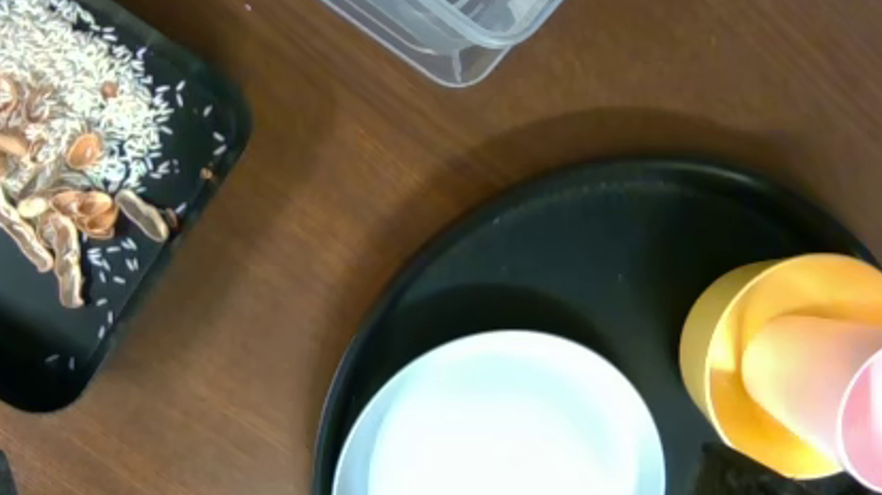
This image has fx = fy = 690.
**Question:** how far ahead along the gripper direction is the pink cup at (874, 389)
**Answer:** The approach depth from the fingertips to the pink cup at (874, 389) is about 184 millimetres.

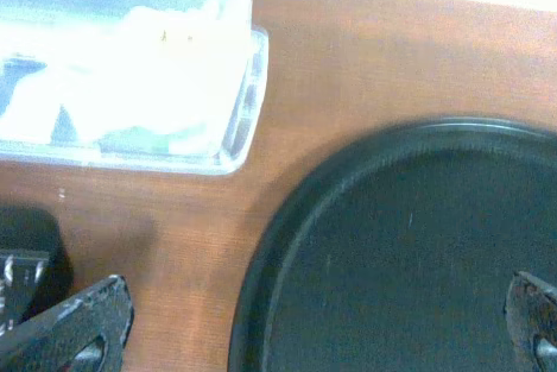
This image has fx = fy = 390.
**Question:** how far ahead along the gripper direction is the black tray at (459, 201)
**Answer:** The approach depth from the fingertips to the black tray at (459, 201) is about 175 millimetres.

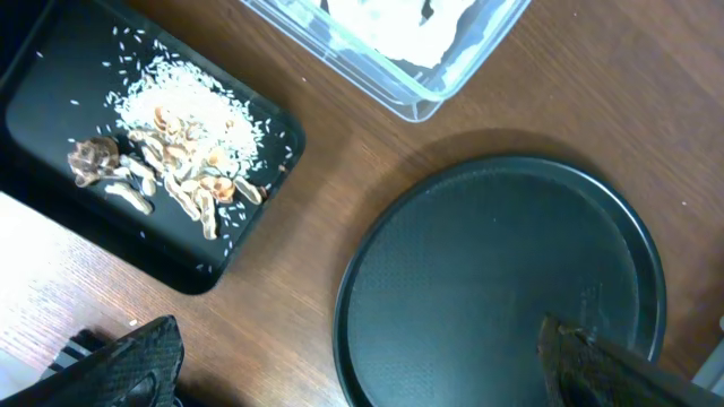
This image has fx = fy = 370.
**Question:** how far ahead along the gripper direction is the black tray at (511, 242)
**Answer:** The approach depth from the fingertips to the black tray at (511, 242) is about 264 millimetres.

